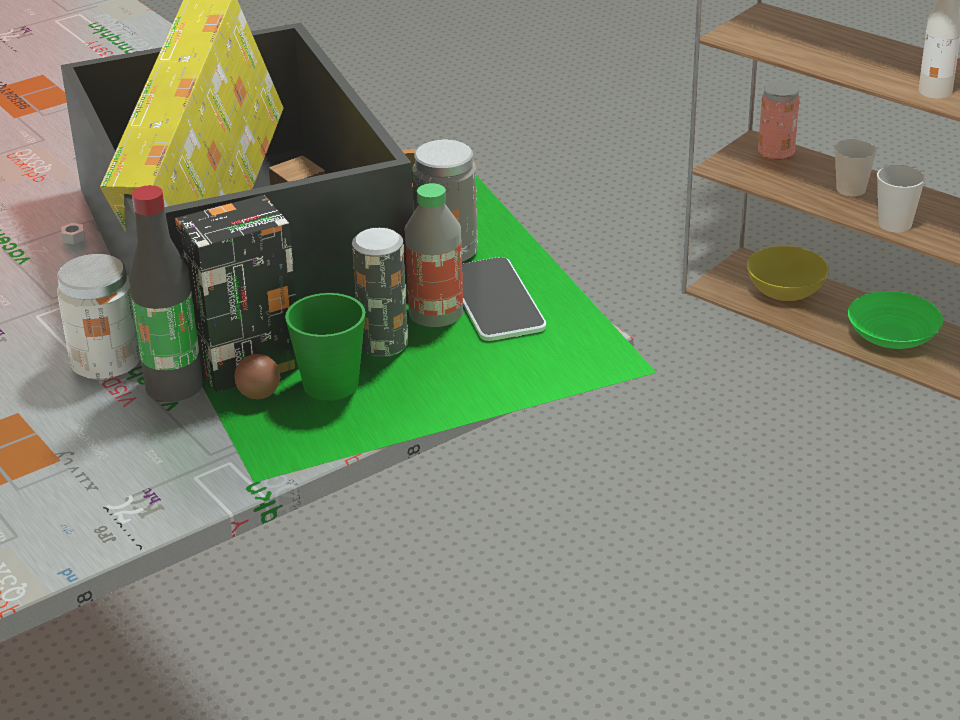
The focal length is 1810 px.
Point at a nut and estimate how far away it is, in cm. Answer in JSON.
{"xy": [73, 233], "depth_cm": 214.4}
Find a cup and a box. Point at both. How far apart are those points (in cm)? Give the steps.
Cup: pixel (327, 343), depth ≈ 182.3 cm
Box: pixel (239, 285), depth ≈ 183.8 cm
Difference in the image plane ≈ 10.8 cm
Depth difference = 183.8 - 182.3 = 1.5 cm
Straight-line distance = sqrt(difference in the image plane^2 + depth difference^2) = sqrt(10.8^2 + 1.5^2) = 10.9 cm
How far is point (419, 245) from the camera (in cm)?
193.2
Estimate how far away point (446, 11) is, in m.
5.021
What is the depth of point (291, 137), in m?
2.317
